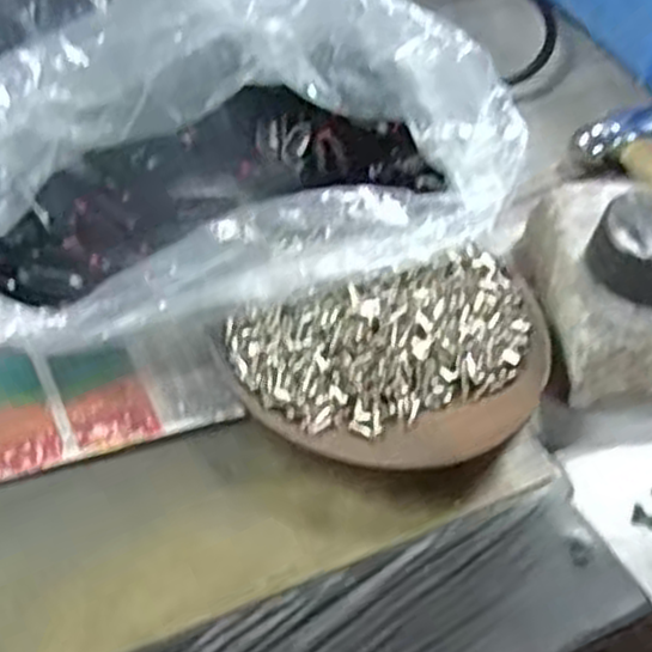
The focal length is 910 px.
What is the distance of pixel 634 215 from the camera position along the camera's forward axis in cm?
32.0

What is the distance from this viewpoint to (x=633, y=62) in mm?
456

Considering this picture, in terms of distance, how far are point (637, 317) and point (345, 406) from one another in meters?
0.105

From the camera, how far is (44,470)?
273 mm

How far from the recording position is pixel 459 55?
0.339 m

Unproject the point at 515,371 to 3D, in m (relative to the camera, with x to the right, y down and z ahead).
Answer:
(0.063, 0.016, 0.315)

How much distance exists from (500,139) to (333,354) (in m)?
0.107

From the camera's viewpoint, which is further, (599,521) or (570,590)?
(599,521)

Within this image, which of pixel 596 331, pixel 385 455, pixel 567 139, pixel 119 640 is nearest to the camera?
pixel 119 640

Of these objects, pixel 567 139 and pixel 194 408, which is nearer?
pixel 194 408

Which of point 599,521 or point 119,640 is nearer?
point 119,640

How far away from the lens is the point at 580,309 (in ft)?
1.049

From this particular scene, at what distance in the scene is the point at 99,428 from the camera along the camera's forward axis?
0.287 meters

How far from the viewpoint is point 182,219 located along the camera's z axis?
347 millimetres

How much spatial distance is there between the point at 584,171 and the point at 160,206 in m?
0.188

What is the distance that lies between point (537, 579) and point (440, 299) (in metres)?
0.101

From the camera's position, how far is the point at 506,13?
1.628 feet

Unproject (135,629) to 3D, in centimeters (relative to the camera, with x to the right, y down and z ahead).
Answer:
(-5.4, 8.6, 24.8)

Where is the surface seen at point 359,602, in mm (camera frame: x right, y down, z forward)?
(9, 78, 254)

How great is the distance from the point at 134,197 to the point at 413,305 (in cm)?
11.7

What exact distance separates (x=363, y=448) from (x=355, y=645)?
63 millimetres

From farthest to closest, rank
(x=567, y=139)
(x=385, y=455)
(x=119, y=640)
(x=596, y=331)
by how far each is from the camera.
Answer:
(x=567, y=139)
(x=596, y=331)
(x=385, y=455)
(x=119, y=640)

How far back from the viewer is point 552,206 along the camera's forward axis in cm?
35.6
